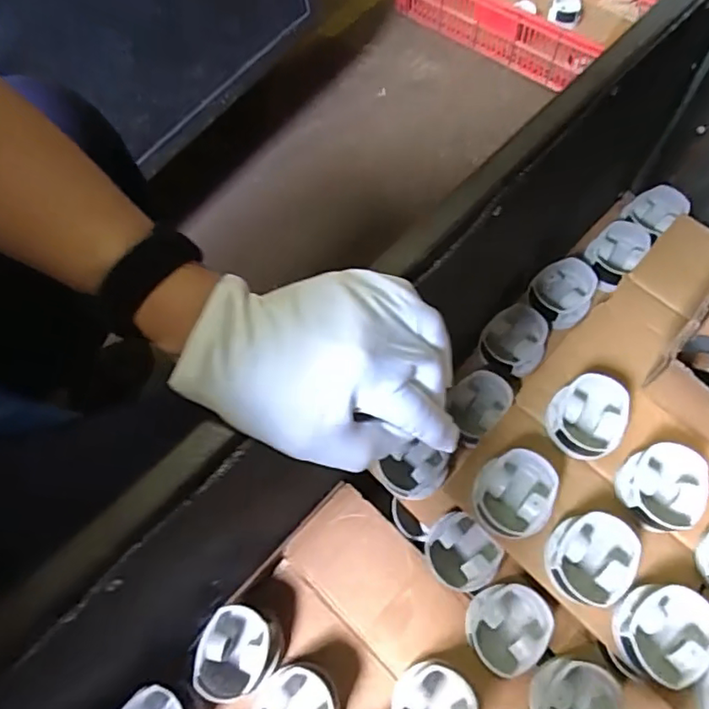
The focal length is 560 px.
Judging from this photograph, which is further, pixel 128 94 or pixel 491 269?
pixel 128 94

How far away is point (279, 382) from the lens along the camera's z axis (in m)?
0.281

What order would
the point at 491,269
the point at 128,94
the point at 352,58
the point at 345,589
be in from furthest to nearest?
the point at 352,58 > the point at 128,94 > the point at 491,269 > the point at 345,589

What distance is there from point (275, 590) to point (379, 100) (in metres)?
1.032

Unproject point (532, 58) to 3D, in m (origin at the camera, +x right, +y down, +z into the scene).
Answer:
(0.398, -0.662, 1.183)

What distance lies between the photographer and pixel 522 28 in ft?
3.814

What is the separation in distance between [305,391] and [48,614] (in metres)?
0.161

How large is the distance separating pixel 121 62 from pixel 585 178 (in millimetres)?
660

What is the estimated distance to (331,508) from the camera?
2.056 feet

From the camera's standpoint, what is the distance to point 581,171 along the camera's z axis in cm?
59.6

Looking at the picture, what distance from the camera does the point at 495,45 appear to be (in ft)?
4.046

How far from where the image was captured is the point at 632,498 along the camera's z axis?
0.522 m

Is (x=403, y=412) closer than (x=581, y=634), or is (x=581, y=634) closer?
(x=403, y=412)

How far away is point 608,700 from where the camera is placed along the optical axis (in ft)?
1.695

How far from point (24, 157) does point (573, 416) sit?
498 mm

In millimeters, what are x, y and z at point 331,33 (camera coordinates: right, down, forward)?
(-53, -753, 1268)

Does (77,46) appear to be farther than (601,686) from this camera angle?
Yes

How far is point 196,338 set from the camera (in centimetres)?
28.7

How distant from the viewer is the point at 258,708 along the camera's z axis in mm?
536

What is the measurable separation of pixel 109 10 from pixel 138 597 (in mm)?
722

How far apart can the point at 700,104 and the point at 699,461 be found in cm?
38.9

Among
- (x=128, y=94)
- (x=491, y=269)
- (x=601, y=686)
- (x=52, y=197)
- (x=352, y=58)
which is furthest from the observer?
(x=352, y=58)

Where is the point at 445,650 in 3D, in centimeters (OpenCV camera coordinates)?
(9.1, 29.0, 56.9)
